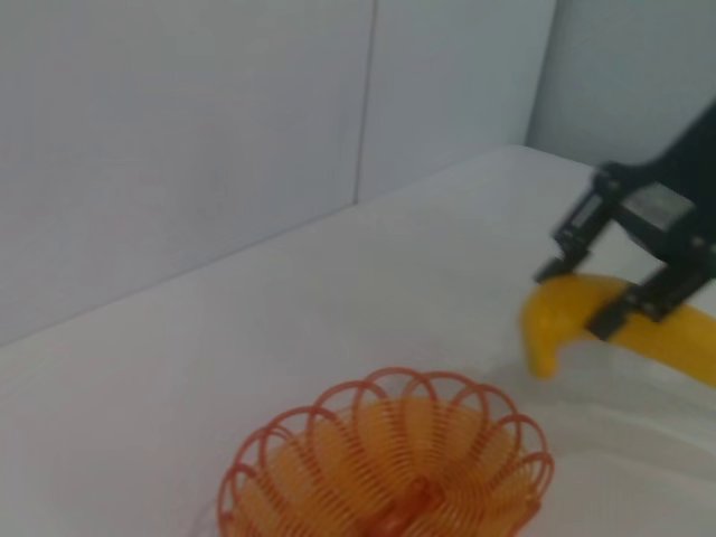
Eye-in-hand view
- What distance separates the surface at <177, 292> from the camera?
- 0.540 meters.
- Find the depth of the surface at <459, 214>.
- 0.722 meters.
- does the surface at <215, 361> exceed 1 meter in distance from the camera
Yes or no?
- No.
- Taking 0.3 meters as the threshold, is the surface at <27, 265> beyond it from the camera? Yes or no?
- Yes.
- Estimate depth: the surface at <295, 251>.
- 0.617 meters.
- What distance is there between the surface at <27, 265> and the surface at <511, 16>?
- 0.613 meters.
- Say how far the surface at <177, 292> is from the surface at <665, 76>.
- 0.644 meters.
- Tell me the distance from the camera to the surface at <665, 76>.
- 0.830 meters.
